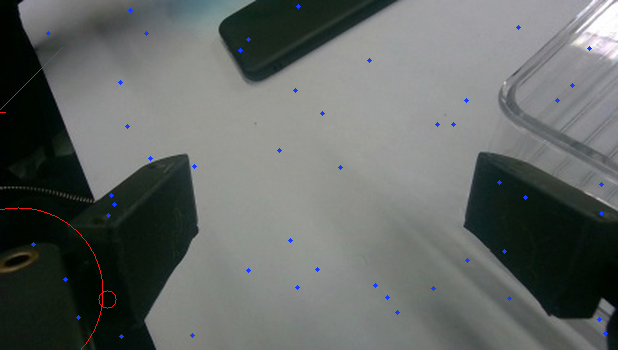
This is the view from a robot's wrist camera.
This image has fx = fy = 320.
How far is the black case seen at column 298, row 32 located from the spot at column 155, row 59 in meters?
0.137
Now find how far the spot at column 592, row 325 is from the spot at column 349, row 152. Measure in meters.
0.119
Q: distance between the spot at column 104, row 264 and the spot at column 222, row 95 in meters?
0.179
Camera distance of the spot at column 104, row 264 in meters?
0.064
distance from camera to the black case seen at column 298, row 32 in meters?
0.217
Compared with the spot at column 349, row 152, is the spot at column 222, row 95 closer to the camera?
no
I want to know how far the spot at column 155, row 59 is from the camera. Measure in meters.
0.272
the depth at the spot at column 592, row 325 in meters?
0.111
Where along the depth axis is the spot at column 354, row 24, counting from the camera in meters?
0.220
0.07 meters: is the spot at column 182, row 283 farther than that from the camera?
yes
